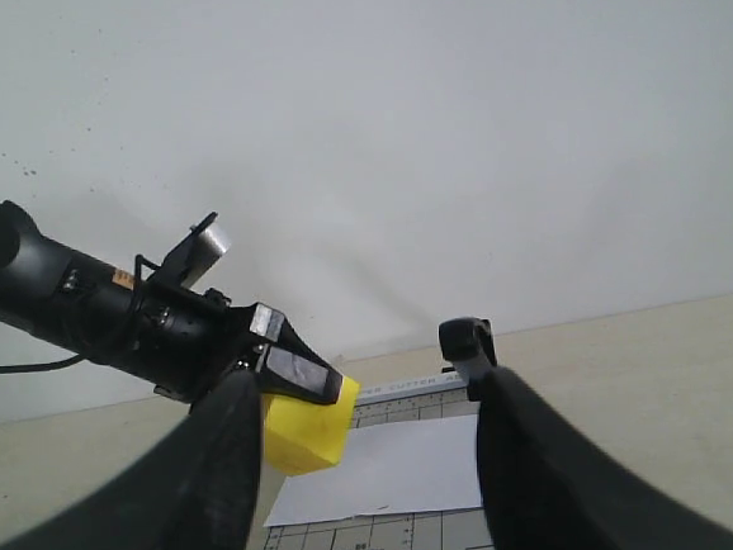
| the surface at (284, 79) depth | 0.647 meters |
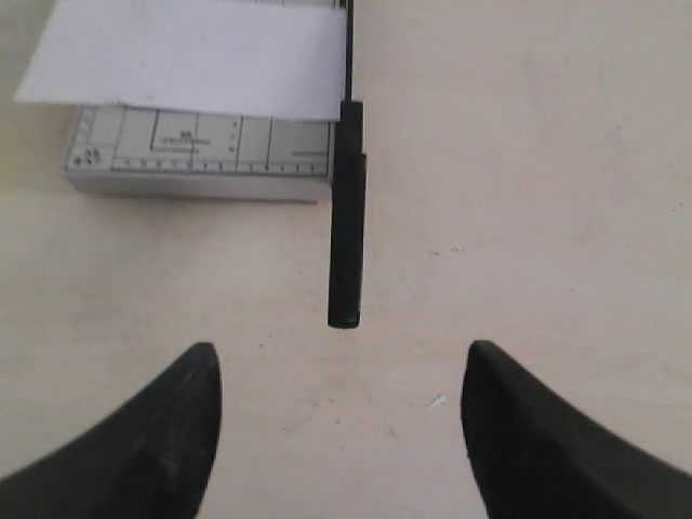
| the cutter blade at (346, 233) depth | 0.293 meters |
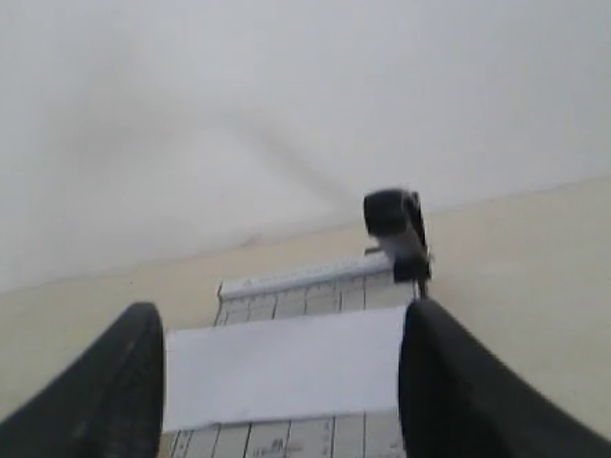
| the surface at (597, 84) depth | 0.652 meters |
